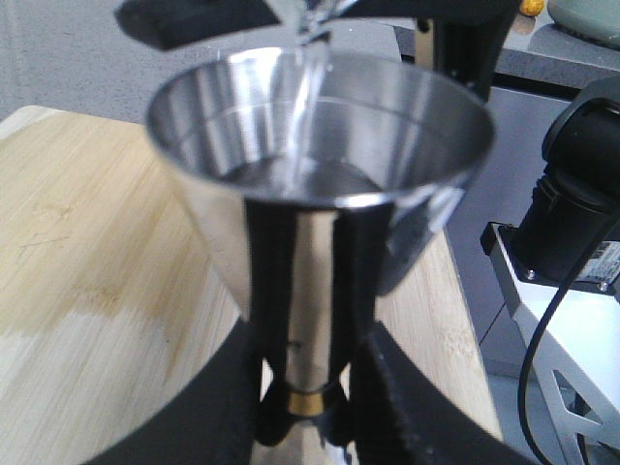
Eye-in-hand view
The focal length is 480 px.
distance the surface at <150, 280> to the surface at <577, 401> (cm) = 40.5
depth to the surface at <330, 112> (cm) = 11.1
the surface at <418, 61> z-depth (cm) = 13.8
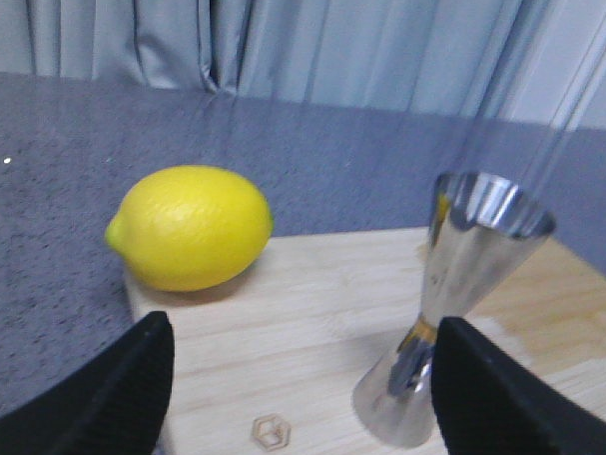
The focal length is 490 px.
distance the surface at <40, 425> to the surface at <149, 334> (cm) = 3.0
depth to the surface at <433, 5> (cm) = 70.2
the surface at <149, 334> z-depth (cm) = 9.9
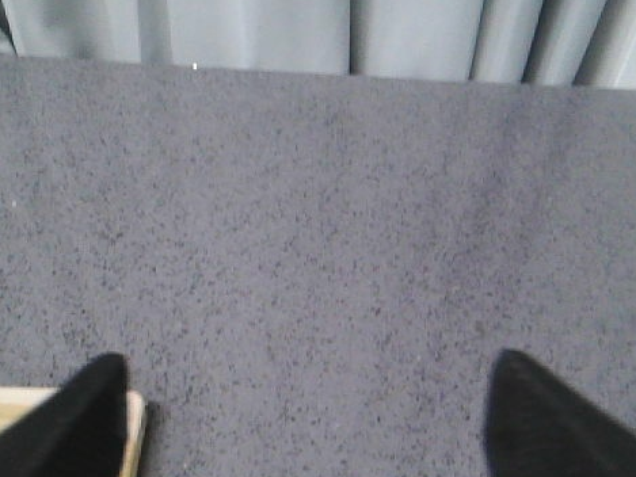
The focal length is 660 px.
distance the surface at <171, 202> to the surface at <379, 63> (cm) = 25.0
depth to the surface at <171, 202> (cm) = 46.4
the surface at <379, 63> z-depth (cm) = 60.3
